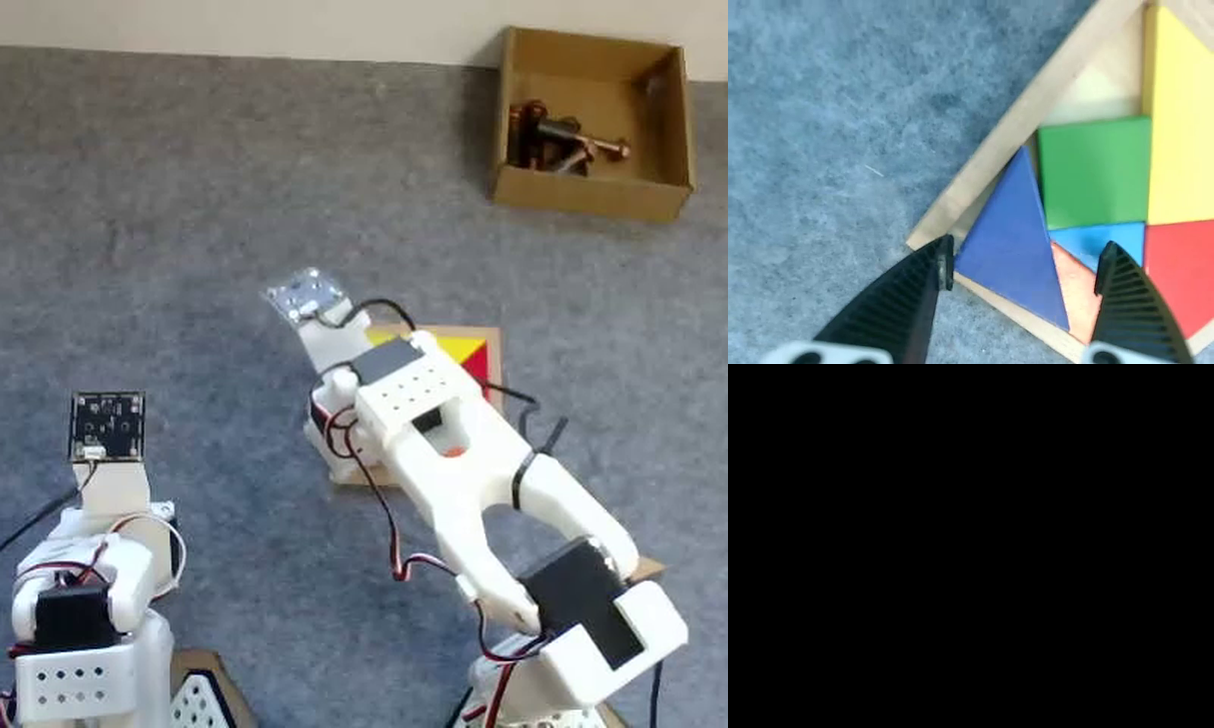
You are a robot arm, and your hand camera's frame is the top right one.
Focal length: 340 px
**Question:** what depth is the yellow triangle near (1180, 114) at
**Answer:** The yellow triangle near (1180, 114) sits about 10.7 cm away.

**Question:** At what distance from the camera does the green square near (1092, 170) appear?
**Answer:** Depth: 11.3 cm.

**Question:** Measure the straight-line distance from the yellow triangle near (1180, 114) to the green square near (1092, 170).
**Answer:** roughly 3.1 cm

